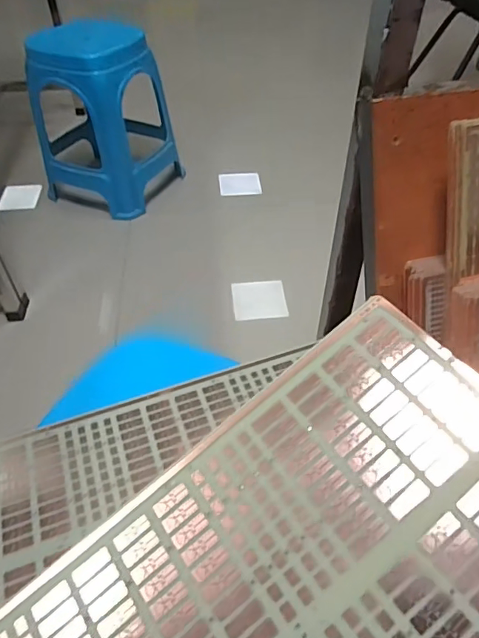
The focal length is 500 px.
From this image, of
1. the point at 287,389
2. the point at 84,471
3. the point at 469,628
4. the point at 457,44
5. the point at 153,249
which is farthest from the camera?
the point at 457,44

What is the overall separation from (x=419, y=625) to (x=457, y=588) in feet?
0.089

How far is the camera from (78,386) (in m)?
0.534

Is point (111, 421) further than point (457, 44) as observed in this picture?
No

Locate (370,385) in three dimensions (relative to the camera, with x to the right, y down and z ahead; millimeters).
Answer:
(85, 43, 315)

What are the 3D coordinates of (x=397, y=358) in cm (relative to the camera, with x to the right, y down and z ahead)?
(10.3, 2.6, 31.8)

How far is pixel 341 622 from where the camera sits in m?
0.258

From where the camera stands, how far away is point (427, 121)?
55.5cm

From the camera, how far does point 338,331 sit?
13.36 inches

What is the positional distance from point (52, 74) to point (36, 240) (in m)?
0.450

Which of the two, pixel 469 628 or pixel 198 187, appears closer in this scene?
pixel 469 628

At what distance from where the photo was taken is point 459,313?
54.8cm

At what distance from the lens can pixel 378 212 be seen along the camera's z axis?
583 millimetres

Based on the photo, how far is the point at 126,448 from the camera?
48.3 cm

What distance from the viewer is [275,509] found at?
0.298 metres

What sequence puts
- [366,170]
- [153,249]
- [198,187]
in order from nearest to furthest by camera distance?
[366,170] → [153,249] → [198,187]

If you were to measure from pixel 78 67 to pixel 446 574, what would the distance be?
1.443m

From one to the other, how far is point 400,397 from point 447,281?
325mm

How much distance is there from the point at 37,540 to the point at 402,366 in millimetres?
333

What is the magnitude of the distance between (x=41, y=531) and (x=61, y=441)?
87mm

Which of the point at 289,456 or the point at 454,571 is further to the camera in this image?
the point at 289,456

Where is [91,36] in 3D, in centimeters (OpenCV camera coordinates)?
(-40.0, -76.7, 138.7)

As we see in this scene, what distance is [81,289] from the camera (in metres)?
1.316
